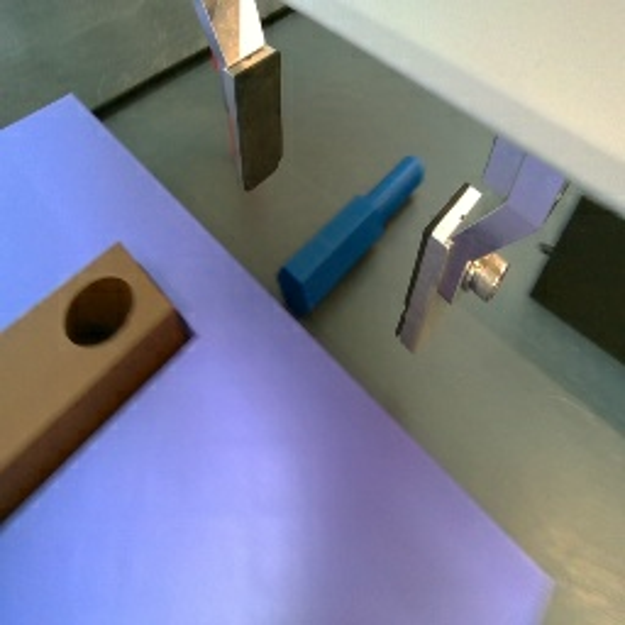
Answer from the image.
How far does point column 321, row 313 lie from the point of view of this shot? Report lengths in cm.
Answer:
18.8cm.
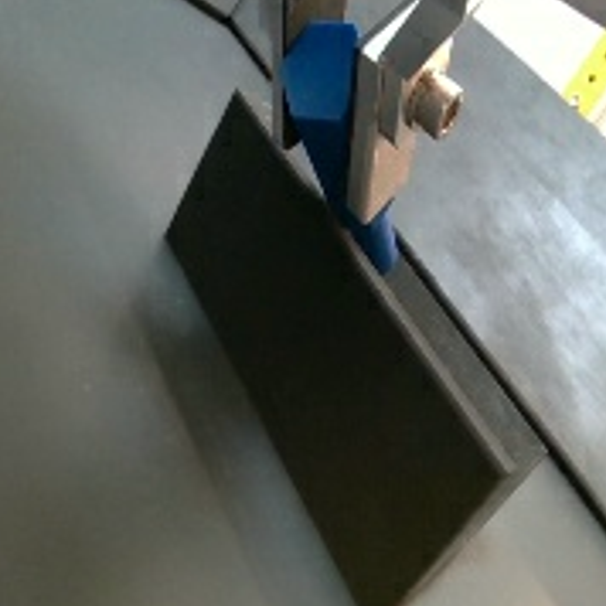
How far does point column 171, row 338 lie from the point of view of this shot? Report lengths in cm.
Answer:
15.9cm.
